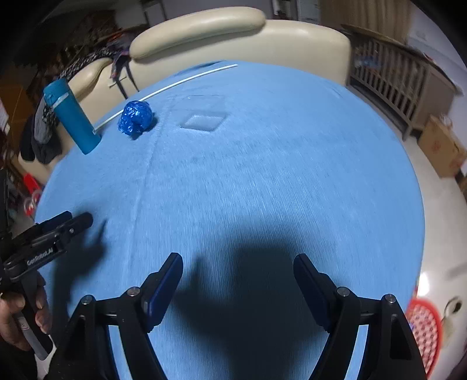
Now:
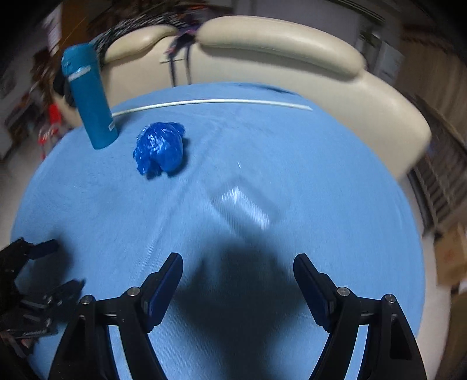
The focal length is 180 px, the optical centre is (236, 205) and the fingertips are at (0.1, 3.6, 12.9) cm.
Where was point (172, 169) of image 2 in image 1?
[148, 125]
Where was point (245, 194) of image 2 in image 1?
[202, 115]
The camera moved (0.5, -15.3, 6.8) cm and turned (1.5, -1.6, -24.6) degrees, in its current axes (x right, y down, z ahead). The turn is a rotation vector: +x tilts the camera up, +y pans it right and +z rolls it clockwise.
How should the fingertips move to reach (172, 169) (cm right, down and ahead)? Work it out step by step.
Same point in image 1: (148, 125)
Lens distortion: too large to triangulate
Depth by eye: about 21.9 cm
Right of the camera: about -8.2 cm
Down from the camera: about -4.7 cm
From the fingertips = (right, down, depth) - fingertips = (-8.2, -4.7, 21.9) - (0.1, 3.6, 12.9) = (-8.3, -8.3, 9.0) cm
If I closed now, would that point be between the fingertips? no
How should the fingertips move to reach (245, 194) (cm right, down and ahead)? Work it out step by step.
Same point in image 1: (202, 115)
Lens distortion: too large to triangulate
Depth by eye: about 23.4 cm
Right of the camera = (x - centre x) * depth / focal length = (245 - 236) * 23.4 / 180 = 1.2 cm
Down from the camera = (y - centre y) * depth / focal length = (194 - 205) * 23.4 / 180 = -1.4 cm
From the fingertips = (right, down, depth) - fingertips = (1.2, -1.4, 23.4) - (0.1, 3.6, 12.9) = (1.1, -5.0, 10.5) cm
If I closed now, would that point be between the fingertips? no
